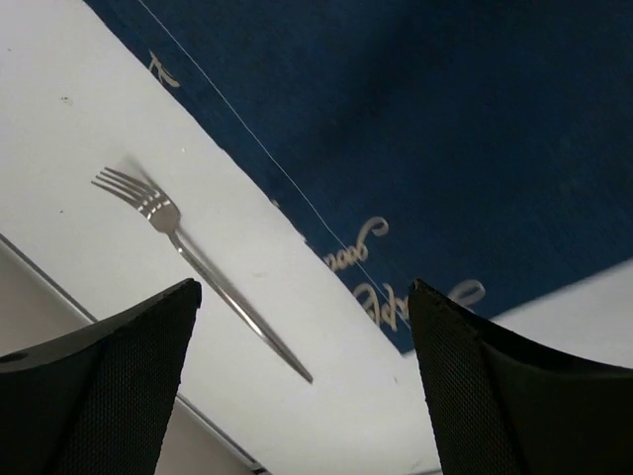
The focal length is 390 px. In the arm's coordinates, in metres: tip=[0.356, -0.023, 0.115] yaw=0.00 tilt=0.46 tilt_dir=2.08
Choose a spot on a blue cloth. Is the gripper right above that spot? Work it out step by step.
Blue cloth: at (460, 128)
Going straight down, the gripper lands at: (345, 195)
Gap right in the picture ≈ 0.059 m
Gap up in the picture ≈ 0.043 m
Picture right, in the arm's axes = (cos(yaw), sin(yaw)) = (cos(0.00), sin(0.00)) = (1.000, 0.000)
Picture up, in the arm's axes = (-sin(yaw), cos(yaw)) = (0.000, 1.000)
Move = gap right × picture right + gap up × picture up = 0.059 × (1.000, 0.000) + 0.043 × (0.000, 1.000) = (0.059, 0.043) m
Target = tip + move = (0.356, -0.023) + (0.059, 0.043) = (0.415, 0.020) m
Distance to move = √(0.059² + 0.043²) = 0.073 m
Lined up (within 0.02 m)? 0.073 ≥ 0.02, so no
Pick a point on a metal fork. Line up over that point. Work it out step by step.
Metal fork: at (143, 197)
Going straight down, the gripper lands at: (345, 195)
Gap right in the picture ≈ -0.141 m
Gap up in the picture ≈ -0.015 m
Picture right, in the arm's axes = (cos(yaw), sin(yaw)) = (cos(0.00), sin(0.00)) = (1.000, 0.000)
Picture up, in the arm's axes = (-sin(yaw), cos(yaw)) = (0.000, 1.000)
Move = gap right × picture right + gap up × picture up = -0.141 × (1.000, 0.000) + (-0.015) × (0.000, 1.000) = (-0.141, -0.015) m
Target = tip + move = (0.356, -0.023) + (-0.141, -0.015) = (0.215, -0.038) m
Distance to move = √((-0.141)² + (-0.015)²) = 0.142 m
Lined up before moving (within 0.02 m)? 0.142 ≥ 0.02, so no
